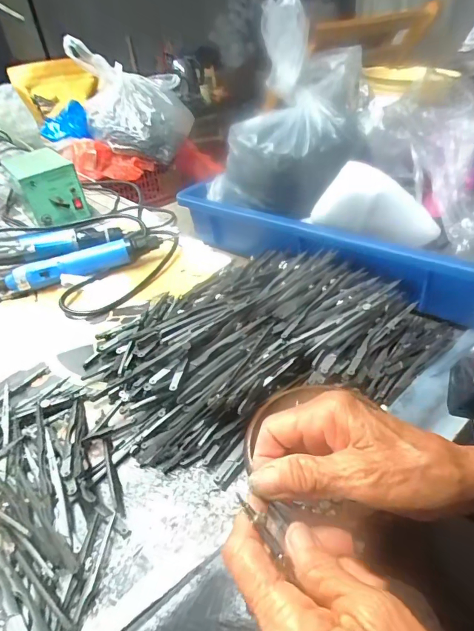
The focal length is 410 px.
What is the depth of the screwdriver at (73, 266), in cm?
57.4
